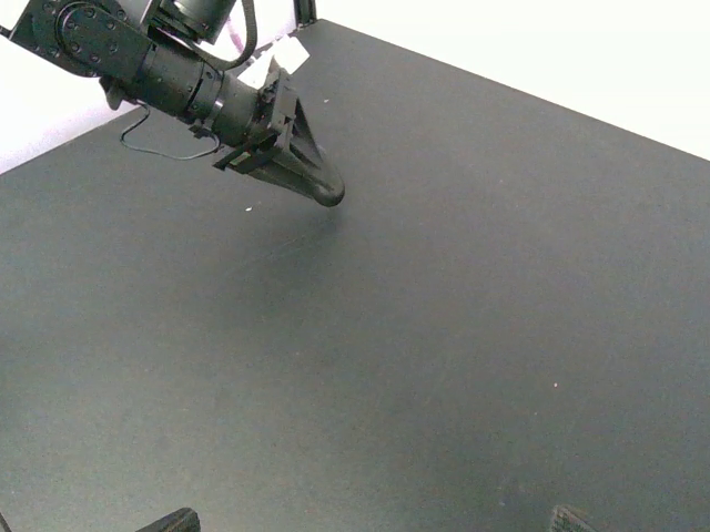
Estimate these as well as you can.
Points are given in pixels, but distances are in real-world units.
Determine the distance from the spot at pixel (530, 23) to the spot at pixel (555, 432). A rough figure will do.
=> approx. 0.52 m
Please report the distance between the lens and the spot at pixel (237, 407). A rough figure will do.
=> approx. 0.37 m
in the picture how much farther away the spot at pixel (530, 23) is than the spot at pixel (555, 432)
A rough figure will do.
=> approx. 0.26 m
